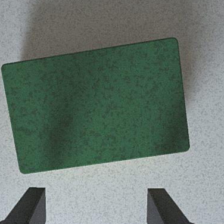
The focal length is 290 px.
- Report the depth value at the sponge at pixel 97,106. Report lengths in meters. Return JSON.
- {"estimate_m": 0.169}
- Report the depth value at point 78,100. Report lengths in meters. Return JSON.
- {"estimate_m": 0.168}
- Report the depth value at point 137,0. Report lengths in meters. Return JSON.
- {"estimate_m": 0.202}
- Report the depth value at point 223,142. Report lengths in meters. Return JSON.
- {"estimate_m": 0.214}
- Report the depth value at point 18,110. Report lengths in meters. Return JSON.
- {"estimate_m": 0.167}
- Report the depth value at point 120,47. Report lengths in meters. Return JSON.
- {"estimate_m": 0.167}
